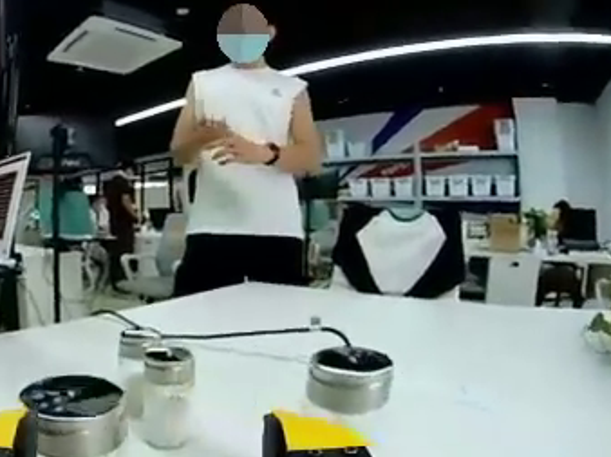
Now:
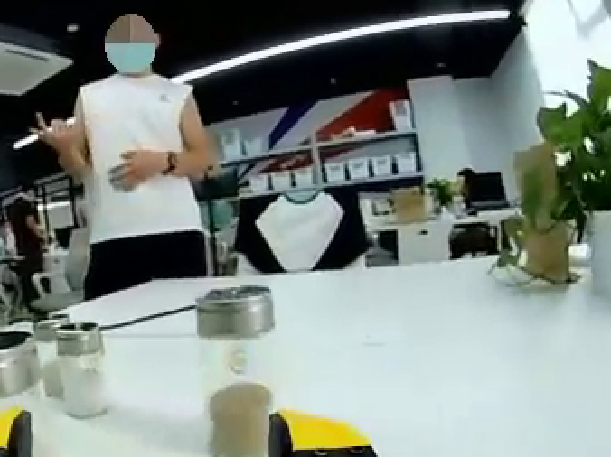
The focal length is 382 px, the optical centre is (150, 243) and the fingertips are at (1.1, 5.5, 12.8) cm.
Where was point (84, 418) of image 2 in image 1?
[161, 448]
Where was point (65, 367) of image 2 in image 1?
[150, 392]
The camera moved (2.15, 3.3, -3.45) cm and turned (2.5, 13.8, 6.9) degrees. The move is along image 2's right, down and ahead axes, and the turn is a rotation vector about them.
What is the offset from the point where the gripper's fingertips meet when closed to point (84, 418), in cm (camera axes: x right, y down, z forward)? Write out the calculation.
Same point in image 1: (161, 448)
Lens distortion: too large to triangulate
Depth: about 34.0 cm
Right of the camera: about -6.4 cm
Down from the camera: about 17.0 cm
Offset = (right, down, depth) - fingertips = (-6.4, 17.0, 34.0) - (1.1, 5.5, 12.8) = (-7.5, 11.5, 21.2) cm
Between the fingers? no
